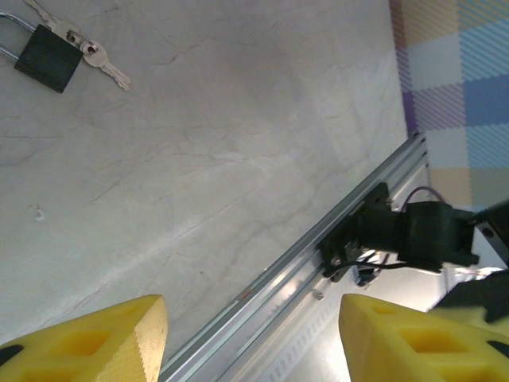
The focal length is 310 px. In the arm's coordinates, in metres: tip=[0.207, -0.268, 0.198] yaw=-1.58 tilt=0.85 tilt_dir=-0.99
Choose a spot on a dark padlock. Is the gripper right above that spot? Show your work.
Dark padlock: at (48, 59)
Going straight down, the gripper lands at: (80, 237)
Offset right in the image: about -0.020 m
Offset up in the image: about 0.118 m
Image right, in the arm's axes = (cos(yaw), sin(yaw)) = (cos(-1.58), sin(-1.58)) = (-0.009, -1.000)
Image up, in the arm's axes = (-sin(yaw), cos(yaw)) = (1.000, -0.009)
Move = offset right * image right + offset up * image up = -0.020 * (-0.009, -1.000) + 0.118 * (1.000, -0.009) = (0.118, 0.019) m
New position = tip + move = (0.207, -0.268) + (0.118, 0.019) = (0.325, -0.249) m
Distance to move = sqrt(0.118^2 + 0.019^2) = 0.120 m
Lined up (within 0.02 m)? 0.120 >= 0.02, so no
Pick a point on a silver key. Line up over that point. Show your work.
Silver key: at (96, 59)
Going straight down, the gripper lands at: (80, 237)
Offset right in the image: about 0.011 m
Offset up in the image: about 0.128 m
Image right, in the arm's axes = (cos(yaw), sin(yaw)) = (cos(-1.58), sin(-1.58)) = (-0.009, -1.000)
Image up, in the arm's axes = (-sin(yaw), cos(yaw)) = (1.000, -0.009)
Move = offset right * image right + offset up * image up = 0.011 * (-0.009, -1.000) + 0.128 * (1.000, -0.009) = (0.128, -0.012) m
New position = tip + move = (0.207, -0.268) + (0.128, -0.012) = (0.335, -0.280) m
Distance to move = sqrt(0.128^2 + (-0.012)^2) = 0.129 m
Lined up to begin with (within 0.02 m)? 0.129 >= 0.02, so no
